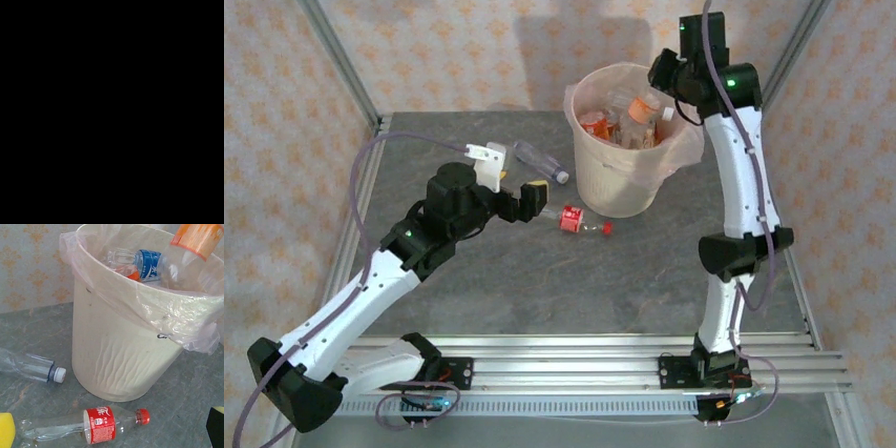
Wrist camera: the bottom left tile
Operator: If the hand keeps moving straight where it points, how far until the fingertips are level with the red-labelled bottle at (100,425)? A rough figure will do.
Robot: 7 in forward.
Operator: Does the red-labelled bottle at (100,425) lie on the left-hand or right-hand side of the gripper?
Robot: That's left.
